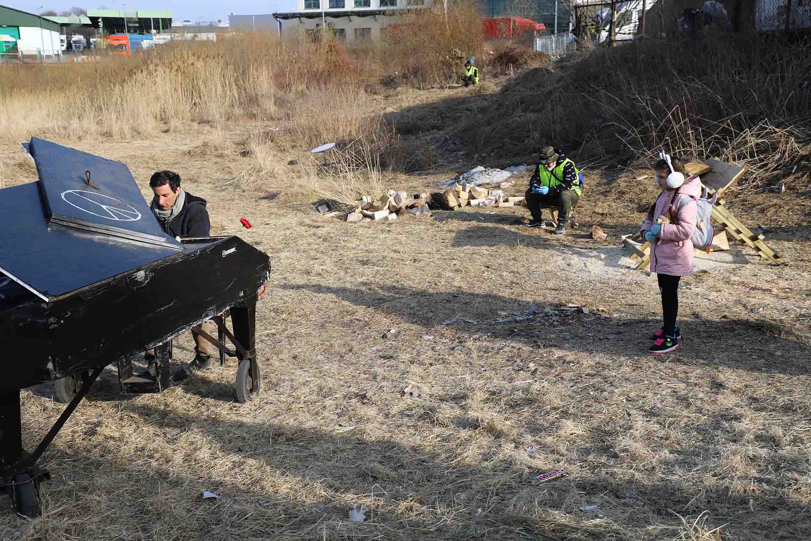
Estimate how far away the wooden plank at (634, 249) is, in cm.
769.3
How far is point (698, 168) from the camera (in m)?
7.844
